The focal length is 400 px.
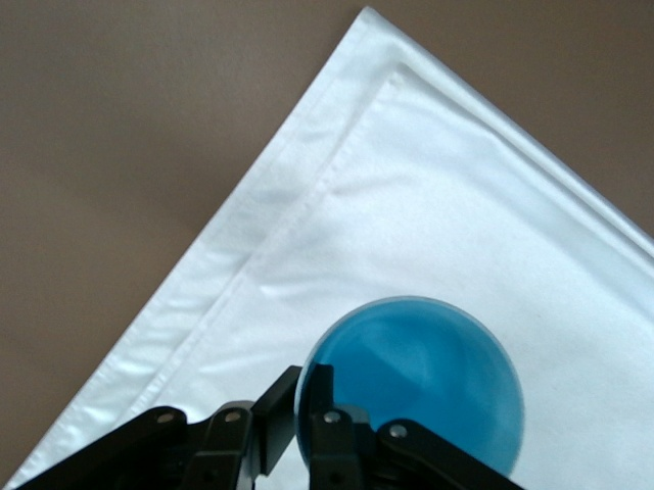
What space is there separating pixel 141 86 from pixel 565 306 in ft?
1.160

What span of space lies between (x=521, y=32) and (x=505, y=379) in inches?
9.24

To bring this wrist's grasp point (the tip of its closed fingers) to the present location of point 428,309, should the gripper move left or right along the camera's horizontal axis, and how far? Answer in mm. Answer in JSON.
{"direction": "right", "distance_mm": 53}

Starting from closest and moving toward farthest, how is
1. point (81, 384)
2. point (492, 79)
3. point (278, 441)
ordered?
point (278, 441)
point (492, 79)
point (81, 384)

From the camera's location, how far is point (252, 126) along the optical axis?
0.288m

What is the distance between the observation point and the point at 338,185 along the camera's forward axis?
0.289 metres

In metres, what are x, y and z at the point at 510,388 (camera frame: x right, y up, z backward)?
(0.071, -0.055, -0.156)

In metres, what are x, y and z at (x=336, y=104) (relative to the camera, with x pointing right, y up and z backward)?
(0.005, 0.102, -0.279)

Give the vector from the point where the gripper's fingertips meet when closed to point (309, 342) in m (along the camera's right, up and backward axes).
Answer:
(-0.006, -0.011, -0.147)

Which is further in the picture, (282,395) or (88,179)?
(88,179)

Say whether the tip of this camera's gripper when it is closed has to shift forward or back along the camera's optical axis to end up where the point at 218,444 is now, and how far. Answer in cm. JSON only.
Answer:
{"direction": "back", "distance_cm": 6.3}

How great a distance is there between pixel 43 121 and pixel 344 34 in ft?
0.769

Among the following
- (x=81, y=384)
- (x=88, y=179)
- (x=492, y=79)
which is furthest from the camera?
(x=81, y=384)

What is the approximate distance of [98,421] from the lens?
33.5 cm

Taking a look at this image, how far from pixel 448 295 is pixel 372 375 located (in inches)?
5.39

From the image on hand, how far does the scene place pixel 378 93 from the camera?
27.4 cm

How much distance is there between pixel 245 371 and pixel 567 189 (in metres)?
0.278

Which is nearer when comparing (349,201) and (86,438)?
(349,201)

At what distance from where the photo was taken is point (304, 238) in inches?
11.72

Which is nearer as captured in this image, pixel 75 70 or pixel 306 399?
pixel 306 399

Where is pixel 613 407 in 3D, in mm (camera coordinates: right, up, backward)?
(219, -123, -304)

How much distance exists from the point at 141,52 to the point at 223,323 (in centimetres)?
21.0

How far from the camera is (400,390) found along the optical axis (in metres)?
0.183

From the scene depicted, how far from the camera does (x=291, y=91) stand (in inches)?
11.10

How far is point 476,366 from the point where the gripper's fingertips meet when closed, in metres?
0.074

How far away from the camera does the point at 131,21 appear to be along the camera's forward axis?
0.922 feet

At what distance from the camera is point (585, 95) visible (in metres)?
0.270
